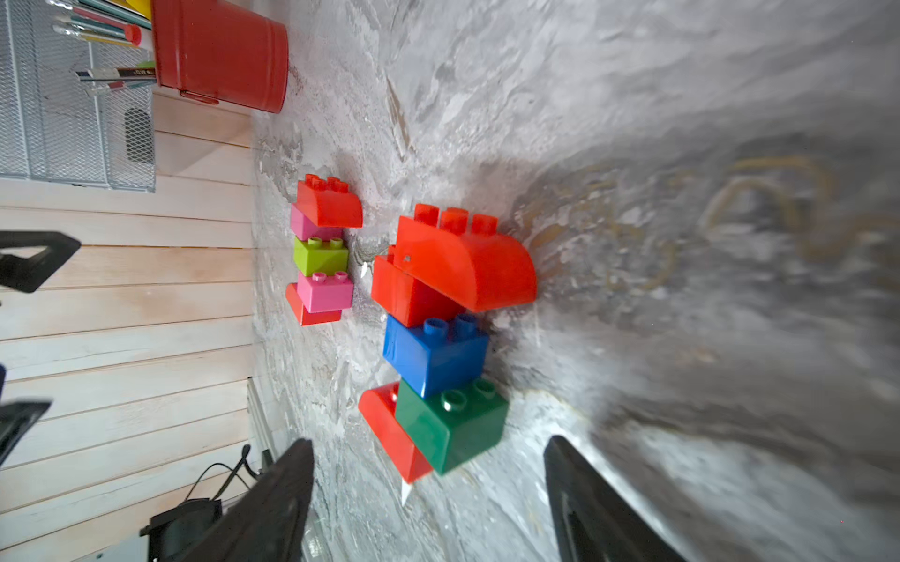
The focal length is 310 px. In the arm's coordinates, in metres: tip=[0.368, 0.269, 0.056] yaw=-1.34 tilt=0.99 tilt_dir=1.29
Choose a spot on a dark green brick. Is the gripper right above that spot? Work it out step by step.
Dark green brick: pixel (451, 424)
Where the gripper would land: (524, 415)
Offset right in the image ≈ -0.008 m
Offset up in the image ≈ 0.002 m
Image right, in the arm's axes = (cos(yaw), sin(yaw)) = (cos(-1.34), sin(-1.34)) = (0.229, -0.973)
Image up, in the arm's axes = (-sin(yaw), cos(yaw)) = (0.973, 0.229)
Move = offset right × image right + offset up × image up = -0.008 × (0.229, -0.973) + 0.002 × (0.973, 0.229) = (0.000, 0.008) m
Target = tip + move = (0.368, 0.269) + (0.000, 0.008) = (0.368, 0.277) m
Distance to move = √(0.000² + 0.008²) = 0.008 m
Lined up (within 0.02 m)? 0.008 < 0.02, so yes
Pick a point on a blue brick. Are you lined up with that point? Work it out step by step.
Blue brick: pixel (436, 354)
Where the gripper would land: (524, 415)
Offset right in the image ≈ -0.015 m
Offset up in the image ≈ 0.024 m
Image right, in the arm's axes = (cos(yaw), sin(yaw)) = (cos(-1.34), sin(-1.34)) = (0.229, -0.973)
Image up, in the arm's axes = (-sin(yaw), cos(yaw)) = (0.973, 0.229)
Move = offset right × image right + offset up × image up = -0.015 × (0.229, -0.973) + 0.024 × (0.973, 0.229) = (0.020, 0.020) m
Target = tip + move = (0.368, 0.269) + (0.020, 0.020) = (0.388, 0.289) m
Distance to move = √(0.020² + 0.020²) = 0.028 m
Lined up (within 0.02 m)? 0.028 ≥ 0.02, so no
